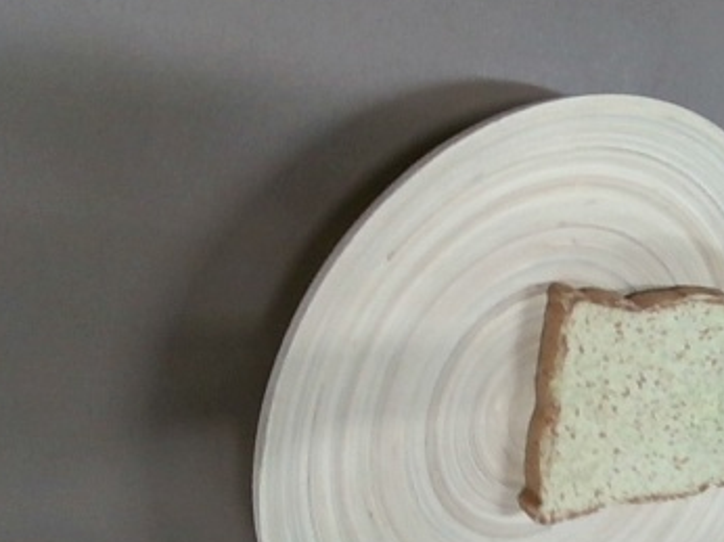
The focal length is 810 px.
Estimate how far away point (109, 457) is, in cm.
30.5
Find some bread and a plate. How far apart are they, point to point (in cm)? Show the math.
Bread: at (664, 402), depth ≈ 40.3 cm
Plate: at (415, 497), depth ≈ 36.6 cm
Offset in the image plane ≈ 12.7 cm
Depth offset = 40.3 − 36.6 = 3.7 cm
Distance = √(offset in the image plane² + depth offset²) = √(12.7² + 3.7²) = 13.2 cm
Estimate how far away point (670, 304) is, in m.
0.383
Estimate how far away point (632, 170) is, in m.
0.353
